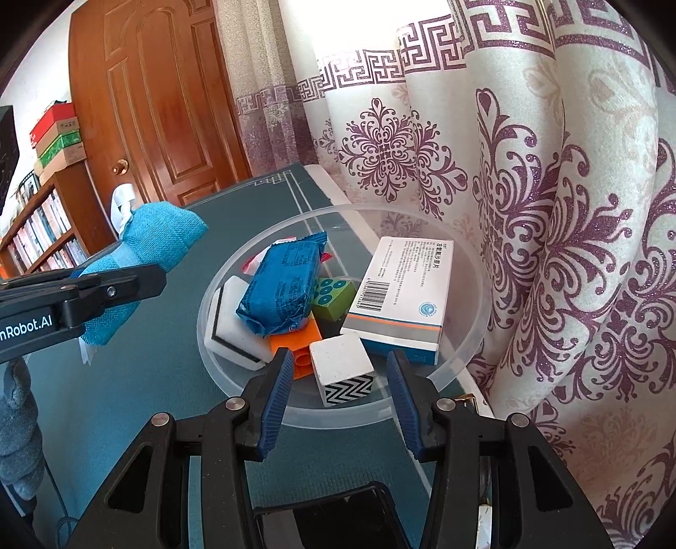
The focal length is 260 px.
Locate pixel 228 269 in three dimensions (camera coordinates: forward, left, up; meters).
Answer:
(0.226, 0.102, 0.016)

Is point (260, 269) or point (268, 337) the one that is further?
point (260, 269)

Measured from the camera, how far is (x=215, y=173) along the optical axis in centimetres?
92.3

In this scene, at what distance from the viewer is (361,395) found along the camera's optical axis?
14.5 centimetres

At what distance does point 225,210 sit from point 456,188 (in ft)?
1.305

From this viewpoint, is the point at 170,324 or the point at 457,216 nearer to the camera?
the point at 457,216

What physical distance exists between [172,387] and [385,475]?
0.177 m

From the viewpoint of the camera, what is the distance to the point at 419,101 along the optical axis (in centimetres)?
17.3

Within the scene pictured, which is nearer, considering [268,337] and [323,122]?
[268,337]

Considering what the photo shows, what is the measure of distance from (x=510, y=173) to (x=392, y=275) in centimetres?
11.0

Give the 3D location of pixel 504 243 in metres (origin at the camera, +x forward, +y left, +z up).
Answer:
(0.115, -0.087, 0.023)

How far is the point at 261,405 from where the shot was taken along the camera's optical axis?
7.7 centimetres

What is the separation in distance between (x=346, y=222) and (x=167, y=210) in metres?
0.189

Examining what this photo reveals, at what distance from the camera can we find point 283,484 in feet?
0.378

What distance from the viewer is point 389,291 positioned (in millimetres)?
175

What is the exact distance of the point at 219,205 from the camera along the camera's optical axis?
1.529ft

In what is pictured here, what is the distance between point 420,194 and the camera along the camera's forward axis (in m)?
0.242

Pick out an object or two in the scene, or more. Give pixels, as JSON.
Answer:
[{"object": "clear plastic bowl", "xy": [460, 327]}, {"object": "curtain", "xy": [549, 211]}]
